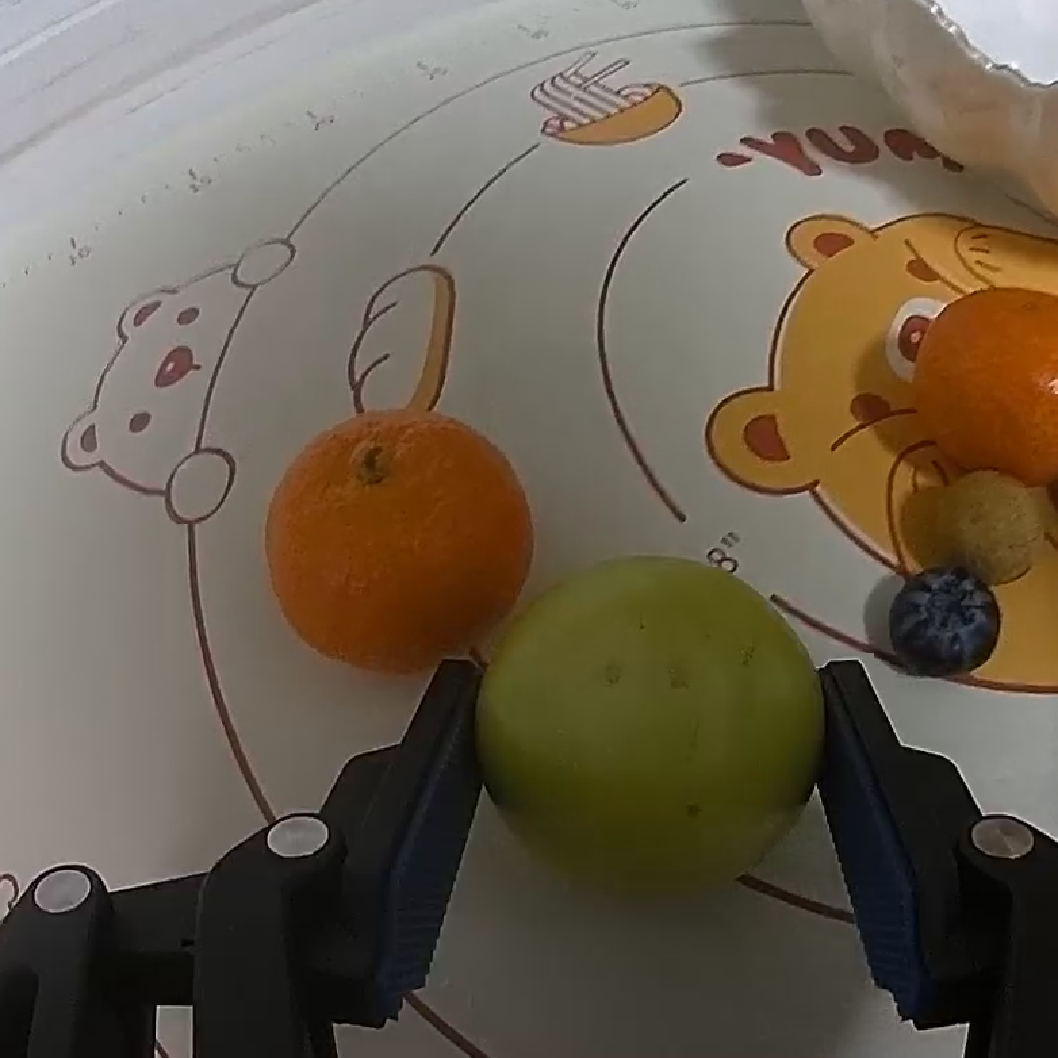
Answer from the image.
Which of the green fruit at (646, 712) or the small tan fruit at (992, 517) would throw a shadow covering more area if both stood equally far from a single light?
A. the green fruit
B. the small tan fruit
A

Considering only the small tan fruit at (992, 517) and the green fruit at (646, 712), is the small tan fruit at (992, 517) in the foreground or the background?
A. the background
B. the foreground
A

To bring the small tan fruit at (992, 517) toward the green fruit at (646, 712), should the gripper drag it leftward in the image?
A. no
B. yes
B

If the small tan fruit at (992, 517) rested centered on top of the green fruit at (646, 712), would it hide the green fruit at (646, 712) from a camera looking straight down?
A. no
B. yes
A

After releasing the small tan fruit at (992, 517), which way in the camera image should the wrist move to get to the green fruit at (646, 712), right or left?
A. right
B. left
B

